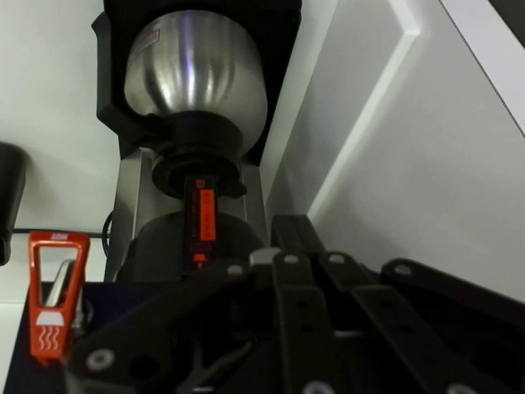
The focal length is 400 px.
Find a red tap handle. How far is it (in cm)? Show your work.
Position in the image: (51, 318)
Opposite edges: (58, 359), (59, 232)
Size in the image = √((59 − 58)² + (359 − 232)²) = 127 px
Real size ≈ 5.8 cm
Depth = focal length × real size / size in the image = 400 × 5.8 / 127 = 18.3 cm
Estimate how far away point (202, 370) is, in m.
0.110
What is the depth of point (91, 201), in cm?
79.1
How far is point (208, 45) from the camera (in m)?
0.435
